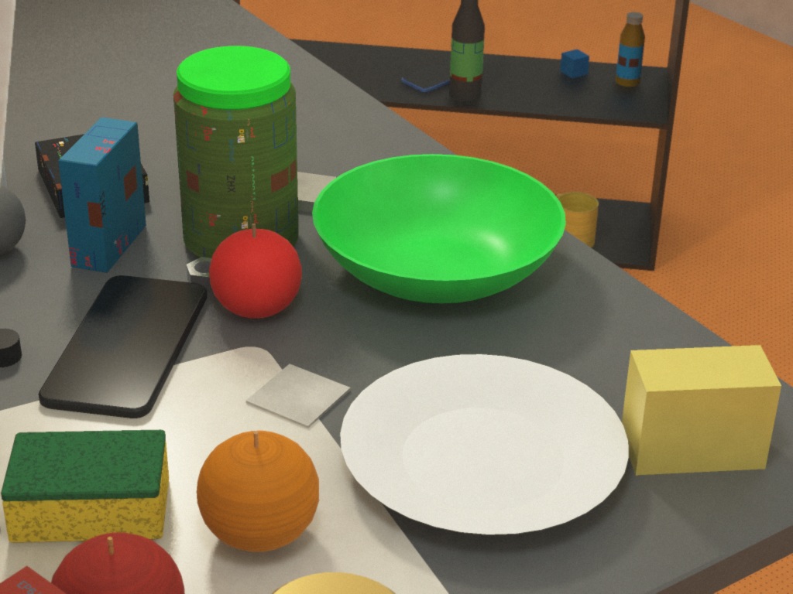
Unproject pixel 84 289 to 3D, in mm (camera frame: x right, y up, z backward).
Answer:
(-229, 5, -1104)

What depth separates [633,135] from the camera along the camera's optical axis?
3371mm

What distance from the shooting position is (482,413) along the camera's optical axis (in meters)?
0.979

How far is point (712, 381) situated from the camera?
911 mm

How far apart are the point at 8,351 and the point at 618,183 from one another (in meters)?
2.302

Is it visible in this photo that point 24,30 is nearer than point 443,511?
No

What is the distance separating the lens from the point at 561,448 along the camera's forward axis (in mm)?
950

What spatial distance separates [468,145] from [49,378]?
7.833ft

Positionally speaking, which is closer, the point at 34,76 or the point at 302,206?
the point at 302,206

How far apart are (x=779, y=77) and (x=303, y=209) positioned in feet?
8.787

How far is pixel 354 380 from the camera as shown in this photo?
3.331 feet

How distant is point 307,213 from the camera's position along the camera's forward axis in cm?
120.4

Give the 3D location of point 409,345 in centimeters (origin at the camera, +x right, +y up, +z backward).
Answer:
(0.9, -3.4, -105.1)

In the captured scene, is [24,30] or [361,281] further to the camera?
[24,30]

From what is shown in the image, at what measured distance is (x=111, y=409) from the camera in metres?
0.972

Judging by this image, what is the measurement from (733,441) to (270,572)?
11.70 inches

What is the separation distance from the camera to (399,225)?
117.2 centimetres

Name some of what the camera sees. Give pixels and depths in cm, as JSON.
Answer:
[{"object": "phone", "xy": [124, 347], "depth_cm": 102.8}, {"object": "jar", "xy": [235, 145], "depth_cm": 107.1}]
